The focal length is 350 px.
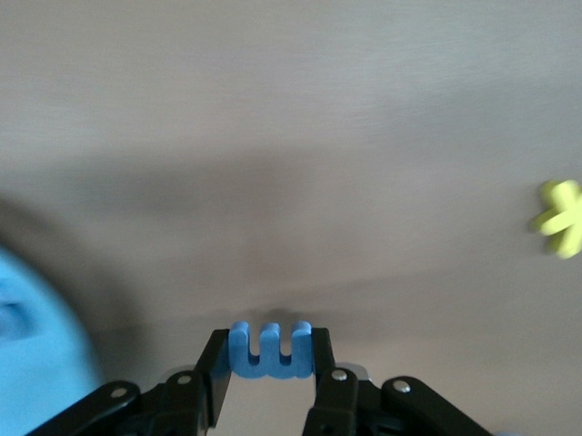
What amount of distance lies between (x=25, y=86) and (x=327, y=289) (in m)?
0.163

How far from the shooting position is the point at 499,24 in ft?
0.486

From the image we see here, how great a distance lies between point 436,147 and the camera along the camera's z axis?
160 millimetres

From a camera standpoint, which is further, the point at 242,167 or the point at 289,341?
the point at 289,341

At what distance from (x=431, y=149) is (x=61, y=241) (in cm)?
17.9

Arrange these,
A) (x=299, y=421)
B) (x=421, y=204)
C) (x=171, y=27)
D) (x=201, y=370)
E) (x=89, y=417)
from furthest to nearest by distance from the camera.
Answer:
(x=299, y=421)
(x=421, y=204)
(x=171, y=27)
(x=201, y=370)
(x=89, y=417)

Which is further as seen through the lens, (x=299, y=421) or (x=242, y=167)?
(x=299, y=421)

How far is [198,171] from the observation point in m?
0.160

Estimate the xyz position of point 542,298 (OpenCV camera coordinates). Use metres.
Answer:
(0.129, 0.041, 0.181)

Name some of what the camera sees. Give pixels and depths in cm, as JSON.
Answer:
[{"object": "yellow letter", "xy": [560, 218], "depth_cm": 16.3}, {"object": "blue letter", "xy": [270, 350], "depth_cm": 14.9}]

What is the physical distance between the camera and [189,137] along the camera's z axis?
0.513ft

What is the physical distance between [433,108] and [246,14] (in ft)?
0.295

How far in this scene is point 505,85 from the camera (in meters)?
0.154

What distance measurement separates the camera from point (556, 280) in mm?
178

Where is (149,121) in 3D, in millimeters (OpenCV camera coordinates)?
(-63, -43, 154)

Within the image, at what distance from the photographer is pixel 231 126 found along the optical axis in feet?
0.511

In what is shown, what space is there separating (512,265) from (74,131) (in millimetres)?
218

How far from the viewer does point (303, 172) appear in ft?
0.530
